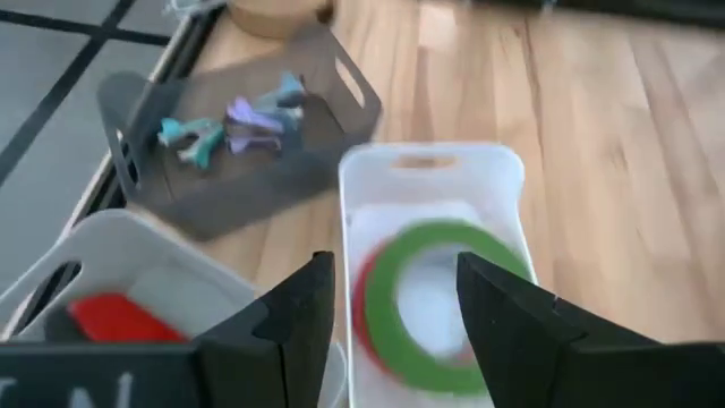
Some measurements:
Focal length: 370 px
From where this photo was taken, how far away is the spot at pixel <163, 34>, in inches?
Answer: ~64.0in
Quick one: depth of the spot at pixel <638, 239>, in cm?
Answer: ~34.3cm
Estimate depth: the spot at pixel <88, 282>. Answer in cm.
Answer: ~25.0cm
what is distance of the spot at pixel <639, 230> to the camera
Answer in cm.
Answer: ~34.7cm
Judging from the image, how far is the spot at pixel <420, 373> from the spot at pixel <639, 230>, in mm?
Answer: ~270mm
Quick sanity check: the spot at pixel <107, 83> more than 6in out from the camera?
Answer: yes
